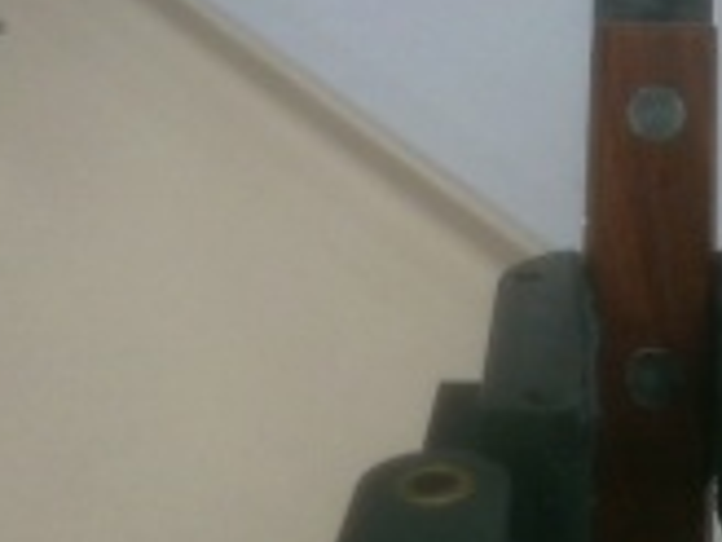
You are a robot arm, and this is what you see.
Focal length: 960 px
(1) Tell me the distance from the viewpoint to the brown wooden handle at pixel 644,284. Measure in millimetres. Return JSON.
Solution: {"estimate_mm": 85}
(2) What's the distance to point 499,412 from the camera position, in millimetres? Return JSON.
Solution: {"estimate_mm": 73}
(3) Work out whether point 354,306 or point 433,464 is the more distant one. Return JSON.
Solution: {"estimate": "point 354,306"}
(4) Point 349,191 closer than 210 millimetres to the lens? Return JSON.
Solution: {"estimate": false}
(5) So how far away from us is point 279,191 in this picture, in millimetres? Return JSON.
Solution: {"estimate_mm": 268}
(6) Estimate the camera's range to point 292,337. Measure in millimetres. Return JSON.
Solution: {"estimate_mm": 246}
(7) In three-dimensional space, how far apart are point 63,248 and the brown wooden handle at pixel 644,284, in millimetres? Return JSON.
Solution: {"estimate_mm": 214}
